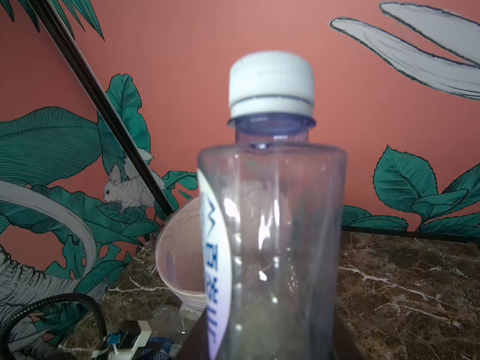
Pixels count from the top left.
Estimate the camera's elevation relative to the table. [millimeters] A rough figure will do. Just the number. 567
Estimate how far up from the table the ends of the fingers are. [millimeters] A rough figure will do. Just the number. 473
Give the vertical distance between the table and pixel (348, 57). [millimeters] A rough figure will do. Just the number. 472
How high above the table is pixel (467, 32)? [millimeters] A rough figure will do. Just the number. 478
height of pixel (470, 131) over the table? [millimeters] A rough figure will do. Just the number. 293
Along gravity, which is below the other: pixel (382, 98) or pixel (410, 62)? pixel (382, 98)
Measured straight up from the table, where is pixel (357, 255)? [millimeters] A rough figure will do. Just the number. 0
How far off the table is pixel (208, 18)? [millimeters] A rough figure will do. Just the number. 608
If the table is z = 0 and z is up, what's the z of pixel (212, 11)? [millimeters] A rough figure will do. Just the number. 617
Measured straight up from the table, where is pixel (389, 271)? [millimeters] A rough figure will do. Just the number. 0
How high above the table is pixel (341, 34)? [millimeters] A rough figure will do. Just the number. 516
